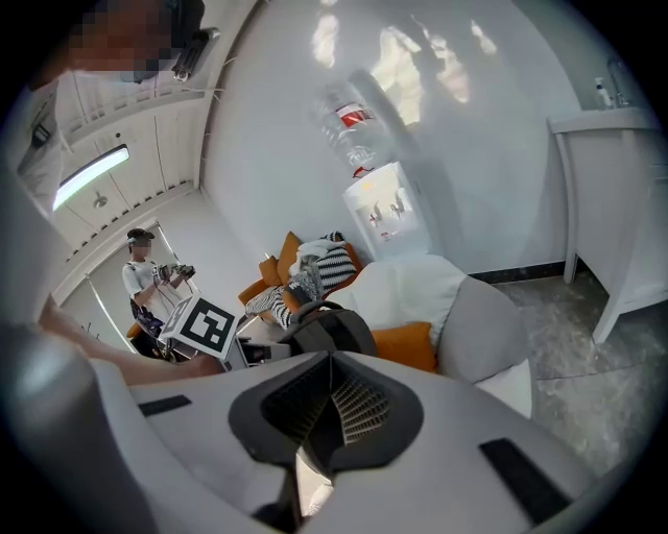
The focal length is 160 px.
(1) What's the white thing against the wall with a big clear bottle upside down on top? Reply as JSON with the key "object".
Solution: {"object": "water dispenser"}
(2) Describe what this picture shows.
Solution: A fisheye view past a black gripper into a white-walled room with a grey sofa, a water dispenser, a white cabinet with a tap, and people at the left, one of them holding some equipment.
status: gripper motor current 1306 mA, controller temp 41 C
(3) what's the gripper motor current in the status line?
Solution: The gripper motor current is 1306 mA.
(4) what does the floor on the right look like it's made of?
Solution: It looks like polished concrete.
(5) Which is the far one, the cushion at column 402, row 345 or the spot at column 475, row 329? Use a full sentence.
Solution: When the cushion at column 402, row 345 and the spot at column 475, row 329 are compared by camera distance, the farther is the cushion.
